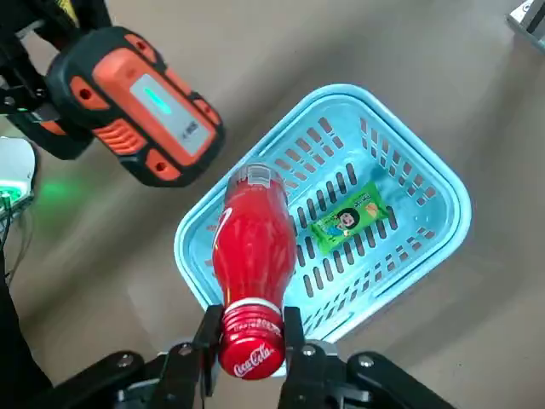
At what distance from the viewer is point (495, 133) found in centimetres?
47.6

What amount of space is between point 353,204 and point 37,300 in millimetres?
788

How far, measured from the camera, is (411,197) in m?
0.483

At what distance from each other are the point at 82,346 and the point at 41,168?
44.6 cm

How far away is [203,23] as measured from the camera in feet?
2.208

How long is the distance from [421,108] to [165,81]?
43.3 cm

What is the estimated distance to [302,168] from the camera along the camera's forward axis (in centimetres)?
49.6

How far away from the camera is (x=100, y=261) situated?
72.8 cm

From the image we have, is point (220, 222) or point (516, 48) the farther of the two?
point (516, 48)

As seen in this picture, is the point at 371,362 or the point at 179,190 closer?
the point at 371,362

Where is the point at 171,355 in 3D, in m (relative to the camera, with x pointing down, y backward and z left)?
(0.048, -0.105, 0.033)

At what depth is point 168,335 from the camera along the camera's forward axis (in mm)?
651

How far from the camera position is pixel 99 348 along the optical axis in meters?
0.713

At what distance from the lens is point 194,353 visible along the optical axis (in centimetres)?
10.8

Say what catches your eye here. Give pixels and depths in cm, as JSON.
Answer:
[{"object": "scanner", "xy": [136, 103], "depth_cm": 20.4}, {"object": "cola", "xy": [252, 253], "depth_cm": 17.0}]

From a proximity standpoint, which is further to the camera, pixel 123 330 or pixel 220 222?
pixel 123 330

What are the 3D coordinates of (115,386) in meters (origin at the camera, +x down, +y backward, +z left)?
(0.052, -0.094, 0.046)

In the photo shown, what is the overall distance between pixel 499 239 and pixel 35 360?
99.6 cm
